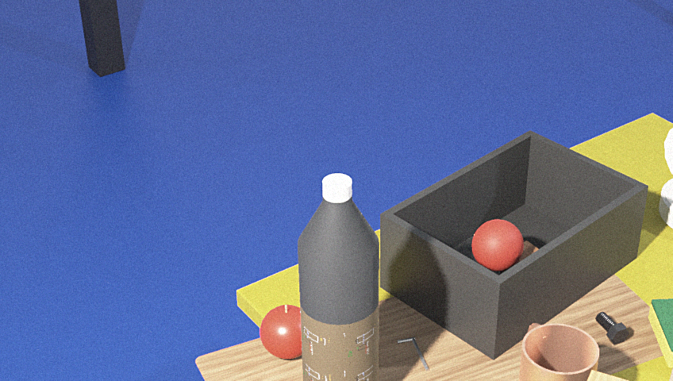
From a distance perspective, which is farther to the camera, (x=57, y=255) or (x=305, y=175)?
(x=305, y=175)

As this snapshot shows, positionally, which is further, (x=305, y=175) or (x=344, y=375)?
(x=305, y=175)

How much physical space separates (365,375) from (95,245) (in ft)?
5.356

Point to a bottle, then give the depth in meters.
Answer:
(339,289), 1.216 meters

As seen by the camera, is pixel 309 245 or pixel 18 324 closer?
pixel 309 245

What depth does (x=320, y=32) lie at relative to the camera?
3763mm

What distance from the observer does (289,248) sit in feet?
9.142

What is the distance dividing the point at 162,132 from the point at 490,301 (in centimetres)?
201.1

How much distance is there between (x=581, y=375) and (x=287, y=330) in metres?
0.355

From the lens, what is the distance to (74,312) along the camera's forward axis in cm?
259.7

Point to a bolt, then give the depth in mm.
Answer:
(613, 329), 1431 mm

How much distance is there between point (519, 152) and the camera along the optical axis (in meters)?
1.628

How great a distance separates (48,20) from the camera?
12.712 ft

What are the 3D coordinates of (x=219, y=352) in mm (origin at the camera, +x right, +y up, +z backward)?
(-146, -202, -1441)

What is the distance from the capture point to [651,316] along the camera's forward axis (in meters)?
1.464

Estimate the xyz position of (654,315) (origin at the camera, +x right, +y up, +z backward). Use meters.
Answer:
(0.401, -0.158, -1.454)

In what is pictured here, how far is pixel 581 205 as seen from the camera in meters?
1.612

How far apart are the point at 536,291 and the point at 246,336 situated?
119.8 centimetres

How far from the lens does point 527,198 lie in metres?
1.687
